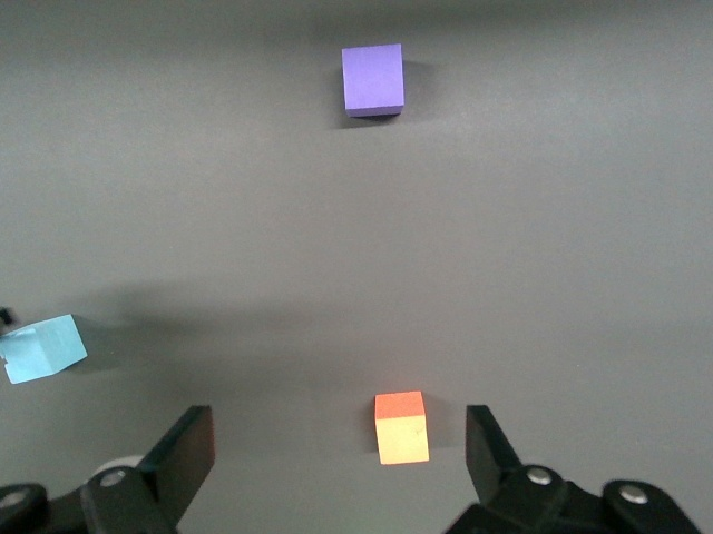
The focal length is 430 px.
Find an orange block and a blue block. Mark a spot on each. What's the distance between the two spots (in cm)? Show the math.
Orange block: pixel (401, 426), depth: about 52.0 cm
Blue block: pixel (42, 346), depth: about 52.3 cm
Difference across the image: about 44.9 cm
Depth difference = 52.3 - 52.0 = 0.3 cm
Distance = sqrt(difference across the image^2 + depth difference^2) = sqrt(44.9^2 + 0.3^2) = 44.9 cm
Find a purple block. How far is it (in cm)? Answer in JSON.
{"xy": [372, 78], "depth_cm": 43.8}
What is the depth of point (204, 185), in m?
0.53
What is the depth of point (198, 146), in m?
0.52
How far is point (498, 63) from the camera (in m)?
0.49
